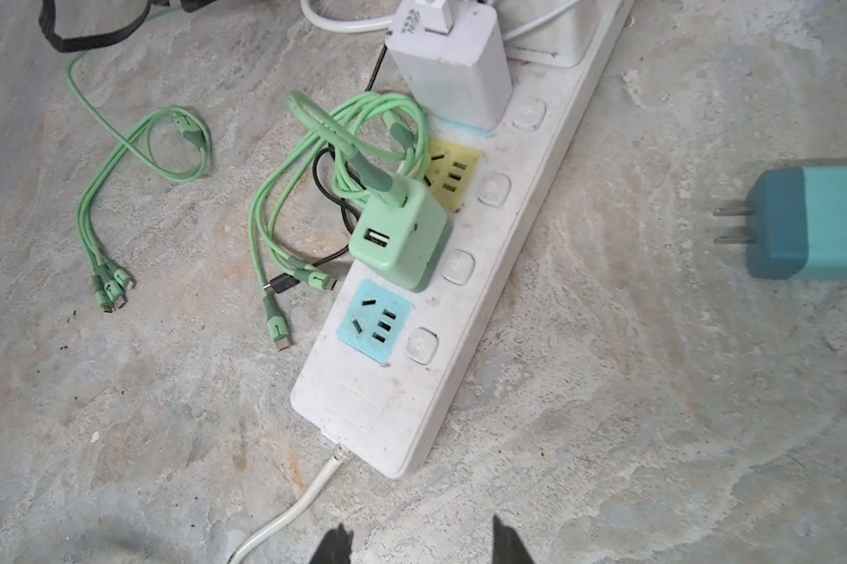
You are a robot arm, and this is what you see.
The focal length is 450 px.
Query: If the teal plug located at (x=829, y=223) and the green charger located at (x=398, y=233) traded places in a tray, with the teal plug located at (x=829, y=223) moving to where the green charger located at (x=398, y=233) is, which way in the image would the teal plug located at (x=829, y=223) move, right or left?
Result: left
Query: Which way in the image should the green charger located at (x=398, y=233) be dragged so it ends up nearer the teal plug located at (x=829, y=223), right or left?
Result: right
